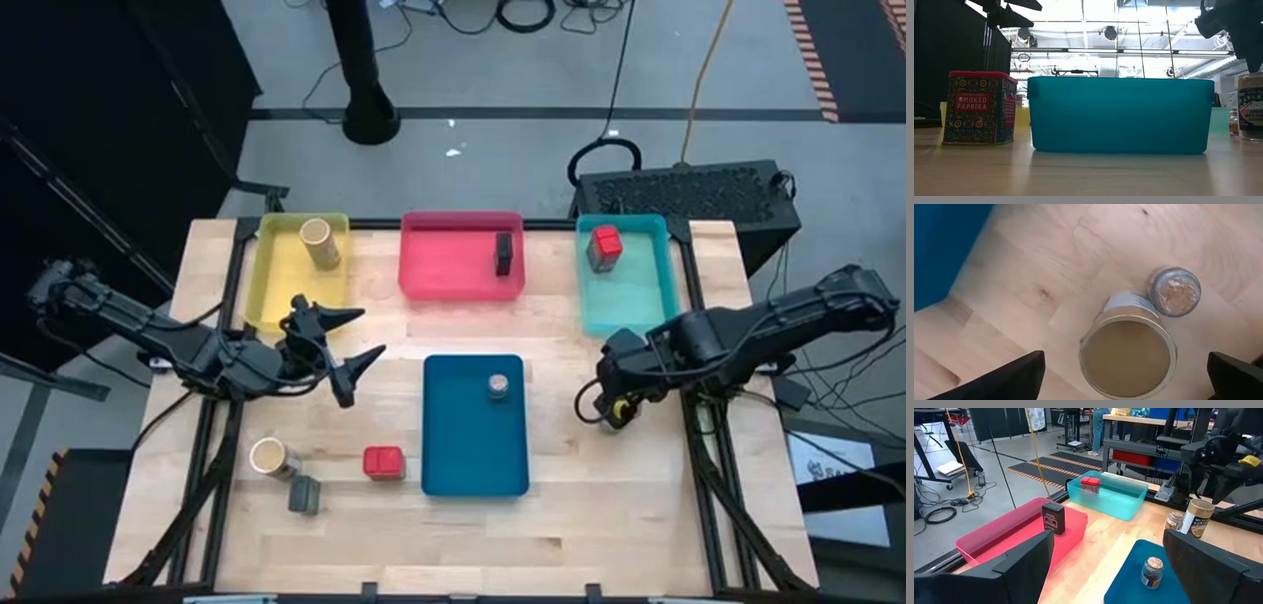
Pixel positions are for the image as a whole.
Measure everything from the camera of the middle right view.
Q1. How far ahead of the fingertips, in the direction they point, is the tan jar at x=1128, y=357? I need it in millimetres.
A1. Estimated 24 millimetres.

